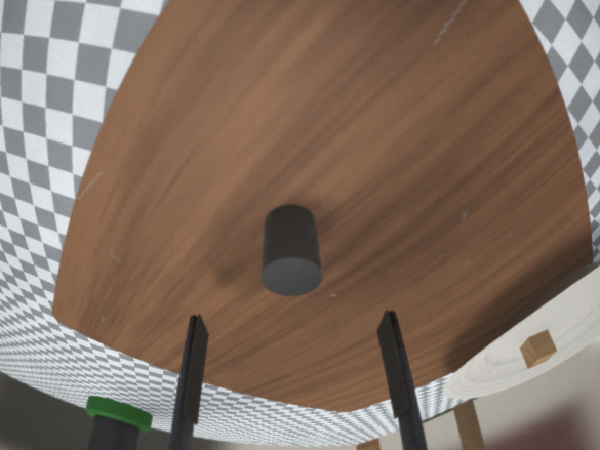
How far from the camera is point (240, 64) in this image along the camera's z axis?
2.58 inches

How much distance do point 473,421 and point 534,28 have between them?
2.42 m

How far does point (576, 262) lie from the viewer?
130mm

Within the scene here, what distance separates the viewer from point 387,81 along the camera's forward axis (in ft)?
0.23

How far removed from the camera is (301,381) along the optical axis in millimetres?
198

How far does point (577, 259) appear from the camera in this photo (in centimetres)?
12.8

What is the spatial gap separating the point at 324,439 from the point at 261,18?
52.3 cm

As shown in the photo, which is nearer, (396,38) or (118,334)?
(396,38)

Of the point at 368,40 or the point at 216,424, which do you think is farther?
the point at 216,424

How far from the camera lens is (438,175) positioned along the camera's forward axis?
0.09 m

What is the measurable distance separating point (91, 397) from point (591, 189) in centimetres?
48.3

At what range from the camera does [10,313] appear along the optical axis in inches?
5.87

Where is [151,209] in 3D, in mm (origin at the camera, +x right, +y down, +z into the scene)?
(-49, -5, 93)

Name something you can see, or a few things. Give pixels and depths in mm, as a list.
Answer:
- plate [559,319]: 171 mm
- cap [290,251]: 79 mm
- block [537,349]: 172 mm

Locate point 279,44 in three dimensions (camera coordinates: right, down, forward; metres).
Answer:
(-0.005, -0.042, 0.063)

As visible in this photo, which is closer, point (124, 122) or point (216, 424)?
point (124, 122)

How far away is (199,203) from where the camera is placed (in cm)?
9.3

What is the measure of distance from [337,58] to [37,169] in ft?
0.35
